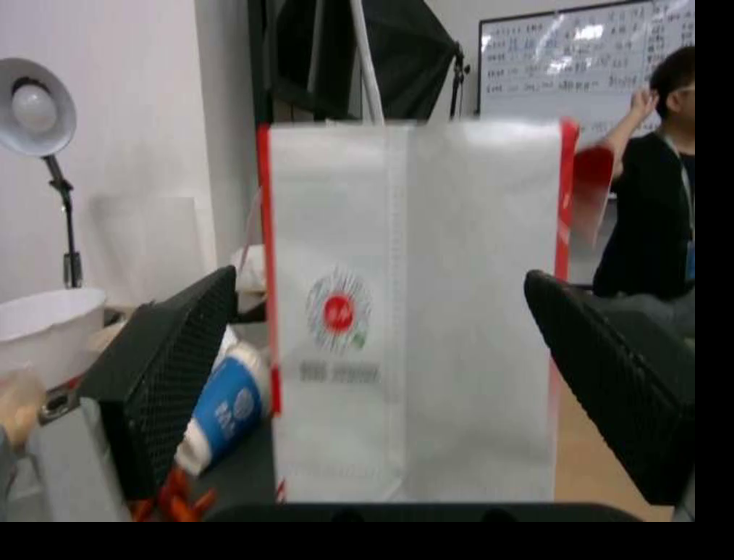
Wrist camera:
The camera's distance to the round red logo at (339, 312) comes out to 24.2 centimeters.
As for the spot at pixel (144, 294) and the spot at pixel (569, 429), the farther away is the spot at pixel (144, 294).
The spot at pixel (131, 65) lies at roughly 82.5 centimeters from the camera.
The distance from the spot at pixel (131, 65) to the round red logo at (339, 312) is 86.3 centimeters.
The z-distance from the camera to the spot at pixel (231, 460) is 42.7 centimeters.
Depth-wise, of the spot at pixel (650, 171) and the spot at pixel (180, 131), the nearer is the spot at pixel (180, 131).
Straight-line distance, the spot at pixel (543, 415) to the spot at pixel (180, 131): 85.9 centimeters.
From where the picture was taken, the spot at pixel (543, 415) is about 21.5 centimeters away.
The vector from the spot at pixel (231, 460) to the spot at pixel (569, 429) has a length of 41.7 centimeters.
